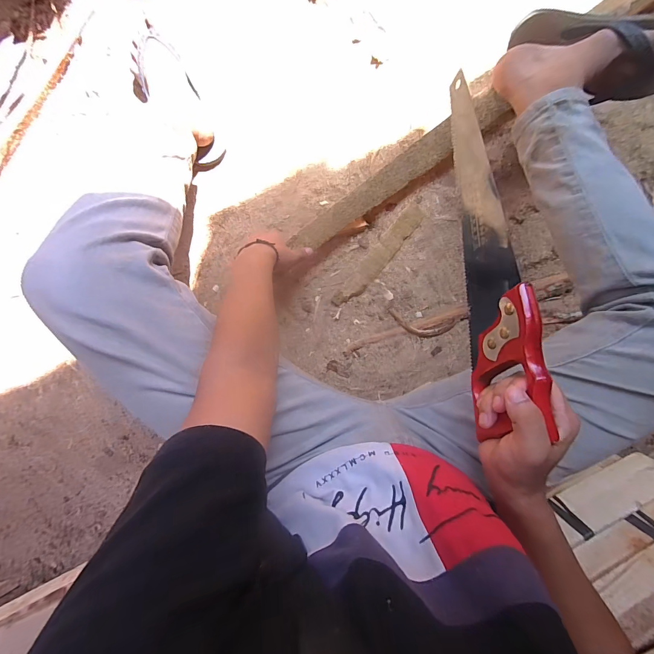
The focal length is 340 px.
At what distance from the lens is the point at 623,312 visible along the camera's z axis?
373 mm

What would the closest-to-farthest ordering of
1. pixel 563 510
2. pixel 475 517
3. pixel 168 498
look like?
pixel 168 498 < pixel 475 517 < pixel 563 510

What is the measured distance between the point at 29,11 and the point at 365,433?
2.991 feet

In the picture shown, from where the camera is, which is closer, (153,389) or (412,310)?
(153,389)

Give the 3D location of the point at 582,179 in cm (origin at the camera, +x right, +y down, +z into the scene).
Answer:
(30.4, -17.5, 40.1)

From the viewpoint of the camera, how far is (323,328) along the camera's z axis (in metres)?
0.66

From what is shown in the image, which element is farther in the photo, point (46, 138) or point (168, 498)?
point (46, 138)

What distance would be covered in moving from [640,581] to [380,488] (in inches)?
15.12

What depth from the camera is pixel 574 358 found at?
38.8 centimetres

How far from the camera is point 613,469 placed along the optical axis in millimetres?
554

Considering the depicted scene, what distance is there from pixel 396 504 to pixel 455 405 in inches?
6.95

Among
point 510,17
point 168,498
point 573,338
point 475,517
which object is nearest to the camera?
point 168,498

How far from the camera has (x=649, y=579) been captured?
1.362 ft

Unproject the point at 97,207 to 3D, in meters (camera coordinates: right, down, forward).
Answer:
(-0.250, -0.130, 0.366)

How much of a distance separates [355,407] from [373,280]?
0.947 ft

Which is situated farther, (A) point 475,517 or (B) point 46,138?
(B) point 46,138

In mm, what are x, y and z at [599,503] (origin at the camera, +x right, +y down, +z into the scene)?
(410, 265, 507)

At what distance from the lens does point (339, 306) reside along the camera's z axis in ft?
2.12

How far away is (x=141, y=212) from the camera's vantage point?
40.5 centimetres

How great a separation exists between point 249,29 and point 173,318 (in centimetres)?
57.1

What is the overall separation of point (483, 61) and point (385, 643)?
0.83 m

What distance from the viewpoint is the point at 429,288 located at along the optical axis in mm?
651

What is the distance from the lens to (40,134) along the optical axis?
2.046 ft
